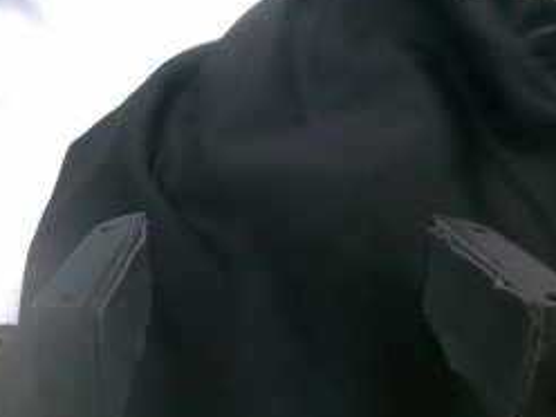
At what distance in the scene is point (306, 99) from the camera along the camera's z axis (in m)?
0.207

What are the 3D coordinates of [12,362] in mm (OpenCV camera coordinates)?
(-34, 19, 59)

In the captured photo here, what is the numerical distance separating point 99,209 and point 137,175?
0.061 feet

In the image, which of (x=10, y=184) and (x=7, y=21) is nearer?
(x=10, y=184)

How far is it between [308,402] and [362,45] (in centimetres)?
15.8

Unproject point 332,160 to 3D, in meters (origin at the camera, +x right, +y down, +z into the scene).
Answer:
(0.020, -0.018, 0.186)

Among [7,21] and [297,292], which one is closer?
[297,292]

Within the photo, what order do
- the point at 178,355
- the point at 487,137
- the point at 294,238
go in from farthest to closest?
the point at 487,137 > the point at 294,238 > the point at 178,355

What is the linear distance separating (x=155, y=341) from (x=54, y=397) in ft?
0.262

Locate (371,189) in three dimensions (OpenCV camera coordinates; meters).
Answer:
(0.033, -0.007, 0.180)

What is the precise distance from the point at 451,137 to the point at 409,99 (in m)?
0.024

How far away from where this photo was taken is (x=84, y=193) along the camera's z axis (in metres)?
0.168

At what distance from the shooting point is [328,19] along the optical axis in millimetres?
228

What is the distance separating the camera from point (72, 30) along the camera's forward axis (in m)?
0.253

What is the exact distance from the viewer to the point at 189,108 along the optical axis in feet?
0.657

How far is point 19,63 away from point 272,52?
12.7 cm

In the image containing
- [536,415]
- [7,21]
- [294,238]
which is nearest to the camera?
[536,415]

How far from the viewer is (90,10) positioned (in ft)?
0.875

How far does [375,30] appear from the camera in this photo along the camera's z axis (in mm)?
223

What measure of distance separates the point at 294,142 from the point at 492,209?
3.07 inches

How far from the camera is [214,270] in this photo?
6.42 inches

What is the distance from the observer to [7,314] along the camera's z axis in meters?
0.149
